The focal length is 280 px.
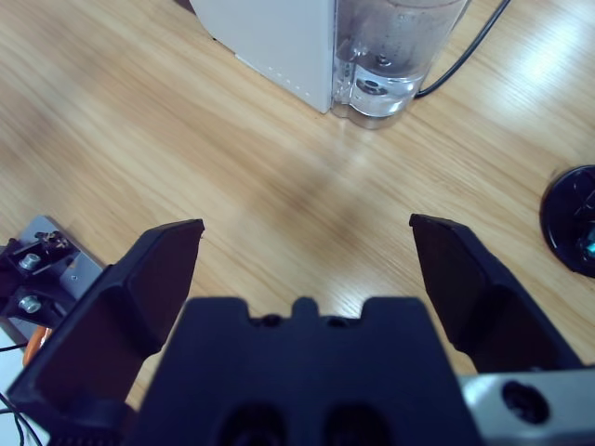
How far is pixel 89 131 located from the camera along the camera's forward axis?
31.3 cm

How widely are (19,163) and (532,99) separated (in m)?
0.579

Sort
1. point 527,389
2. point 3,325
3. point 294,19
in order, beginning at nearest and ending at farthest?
1. point 527,389
2. point 294,19
3. point 3,325

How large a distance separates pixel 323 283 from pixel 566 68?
0.345m

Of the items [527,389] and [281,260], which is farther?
[281,260]

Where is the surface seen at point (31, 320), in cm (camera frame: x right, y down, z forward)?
(-26.6, 8.2, 26.0)

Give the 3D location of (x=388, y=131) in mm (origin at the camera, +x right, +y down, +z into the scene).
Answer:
(87, -109, 288)

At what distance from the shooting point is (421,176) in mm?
281

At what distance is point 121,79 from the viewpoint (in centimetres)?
31.7

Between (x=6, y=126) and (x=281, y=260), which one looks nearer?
(x=281, y=260)

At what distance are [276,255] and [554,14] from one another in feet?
1.334

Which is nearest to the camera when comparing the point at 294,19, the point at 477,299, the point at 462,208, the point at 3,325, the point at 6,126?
the point at 477,299

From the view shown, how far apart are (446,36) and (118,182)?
0.332m

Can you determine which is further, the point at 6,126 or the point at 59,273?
the point at 6,126

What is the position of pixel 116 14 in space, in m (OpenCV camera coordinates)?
(-0.232, -0.272, 0.328)

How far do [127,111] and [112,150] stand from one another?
4.8cm

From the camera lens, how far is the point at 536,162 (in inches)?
10.79

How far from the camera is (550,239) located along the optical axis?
259 millimetres

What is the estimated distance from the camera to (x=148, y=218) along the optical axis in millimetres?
296

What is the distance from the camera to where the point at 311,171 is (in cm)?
28.9

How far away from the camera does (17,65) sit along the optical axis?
333 mm

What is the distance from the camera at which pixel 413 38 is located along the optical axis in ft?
0.552
